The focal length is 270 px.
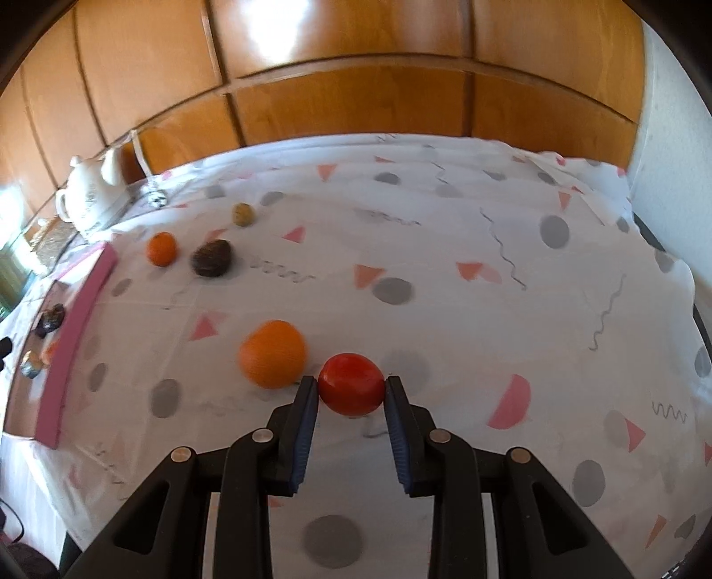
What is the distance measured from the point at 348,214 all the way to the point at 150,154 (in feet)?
1.661

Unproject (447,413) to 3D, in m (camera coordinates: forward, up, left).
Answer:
(0.139, -0.058, -0.055)

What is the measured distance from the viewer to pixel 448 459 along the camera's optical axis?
0.215 feet

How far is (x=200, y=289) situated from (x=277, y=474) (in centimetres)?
20.9

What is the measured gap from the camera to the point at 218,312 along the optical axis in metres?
0.205

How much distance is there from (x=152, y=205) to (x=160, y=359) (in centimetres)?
37.9

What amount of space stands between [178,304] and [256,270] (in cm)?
8.0

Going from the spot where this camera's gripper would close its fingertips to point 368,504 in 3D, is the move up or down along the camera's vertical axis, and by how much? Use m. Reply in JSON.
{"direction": "down", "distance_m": 0.060}

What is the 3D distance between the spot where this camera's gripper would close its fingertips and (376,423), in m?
0.031

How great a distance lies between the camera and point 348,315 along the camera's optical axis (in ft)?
0.625

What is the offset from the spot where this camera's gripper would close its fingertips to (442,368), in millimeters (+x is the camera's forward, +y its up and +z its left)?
(28, 2, -55)

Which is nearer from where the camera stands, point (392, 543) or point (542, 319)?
point (392, 543)

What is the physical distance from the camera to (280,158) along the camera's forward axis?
37.0 cm

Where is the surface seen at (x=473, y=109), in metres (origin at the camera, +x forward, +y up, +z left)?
(0.309, 0.314, -0.194)

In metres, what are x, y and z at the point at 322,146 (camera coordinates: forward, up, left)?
(0.372, 0.257, 0.042)

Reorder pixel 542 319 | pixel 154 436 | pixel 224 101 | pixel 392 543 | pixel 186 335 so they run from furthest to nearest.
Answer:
pixel 224 101
pixel 186 335
pixel 542 319
pixel 154 436
pixel 392 543

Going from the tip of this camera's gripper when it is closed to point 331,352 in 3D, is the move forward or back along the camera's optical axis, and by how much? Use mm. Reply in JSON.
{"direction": "forward", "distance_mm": 44}

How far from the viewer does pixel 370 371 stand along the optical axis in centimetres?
11.7

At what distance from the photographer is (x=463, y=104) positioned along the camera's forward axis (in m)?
0.307

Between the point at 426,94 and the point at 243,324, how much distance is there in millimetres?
407

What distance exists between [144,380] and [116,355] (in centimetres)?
5.9

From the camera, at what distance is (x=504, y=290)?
189mm

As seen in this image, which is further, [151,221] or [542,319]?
[151,221]

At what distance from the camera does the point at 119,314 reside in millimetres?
215

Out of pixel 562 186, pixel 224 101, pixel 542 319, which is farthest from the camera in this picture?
pixel 224 101

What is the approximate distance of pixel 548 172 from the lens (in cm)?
28.3

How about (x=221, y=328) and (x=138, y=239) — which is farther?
(x=138, y=239)
